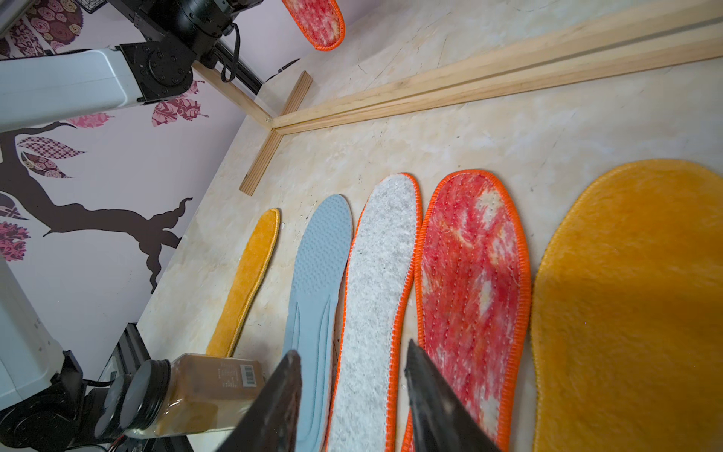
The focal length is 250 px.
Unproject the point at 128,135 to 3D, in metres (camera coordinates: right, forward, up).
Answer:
(-0.559, 0.632, 0.190)

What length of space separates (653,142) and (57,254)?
3.021 feet

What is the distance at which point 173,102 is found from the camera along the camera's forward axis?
2.293 feet

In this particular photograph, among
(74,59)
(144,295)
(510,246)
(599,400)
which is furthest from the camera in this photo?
(144,295)

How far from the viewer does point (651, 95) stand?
0.523 ft

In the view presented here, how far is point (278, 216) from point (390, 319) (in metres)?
0.24

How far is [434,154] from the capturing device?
250 millimetres

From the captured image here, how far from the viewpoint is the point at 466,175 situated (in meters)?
0.21

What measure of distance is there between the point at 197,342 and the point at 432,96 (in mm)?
451

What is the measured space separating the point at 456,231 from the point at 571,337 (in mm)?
86

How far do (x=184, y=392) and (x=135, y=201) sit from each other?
0.63 m

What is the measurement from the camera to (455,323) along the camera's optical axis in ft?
0.56

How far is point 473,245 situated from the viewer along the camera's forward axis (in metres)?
0.18

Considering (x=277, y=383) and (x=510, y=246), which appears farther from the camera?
(x=510, y=246)

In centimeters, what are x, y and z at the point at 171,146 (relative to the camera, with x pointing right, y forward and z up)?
(-49.7, 69.7, 18.2)

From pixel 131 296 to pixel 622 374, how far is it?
871 millimetres

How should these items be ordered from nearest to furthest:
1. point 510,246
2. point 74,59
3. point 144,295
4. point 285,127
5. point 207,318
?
point 510,246 < point 74,59 < point 207,318 < point 285,127 < point 144,295

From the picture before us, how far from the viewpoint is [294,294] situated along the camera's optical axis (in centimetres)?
28.3

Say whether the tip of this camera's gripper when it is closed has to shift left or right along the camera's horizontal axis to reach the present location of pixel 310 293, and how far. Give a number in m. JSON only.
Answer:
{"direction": "left", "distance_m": 0.045}

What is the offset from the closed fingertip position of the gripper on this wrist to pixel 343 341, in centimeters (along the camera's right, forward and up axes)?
(-0.9, 12.2, -4.9)

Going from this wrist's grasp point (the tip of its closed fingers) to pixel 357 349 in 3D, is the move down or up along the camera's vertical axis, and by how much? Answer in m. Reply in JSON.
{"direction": "down", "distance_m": 0.049}

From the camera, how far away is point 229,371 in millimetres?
240

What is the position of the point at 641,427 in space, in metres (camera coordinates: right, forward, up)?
(0.123, 0.108, -0.083)

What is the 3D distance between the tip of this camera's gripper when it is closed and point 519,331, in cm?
10.8

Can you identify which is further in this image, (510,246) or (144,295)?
(144,295)

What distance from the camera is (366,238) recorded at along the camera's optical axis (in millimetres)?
248

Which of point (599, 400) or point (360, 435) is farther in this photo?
point (360, 435)
